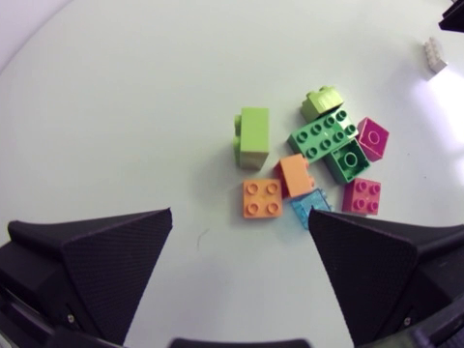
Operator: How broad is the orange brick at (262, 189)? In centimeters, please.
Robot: 3 cm
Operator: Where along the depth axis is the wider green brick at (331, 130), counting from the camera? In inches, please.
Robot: 7 in
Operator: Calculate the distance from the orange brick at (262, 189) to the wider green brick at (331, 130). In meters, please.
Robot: 0.08 m
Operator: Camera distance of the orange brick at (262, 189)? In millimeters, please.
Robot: 175 mm
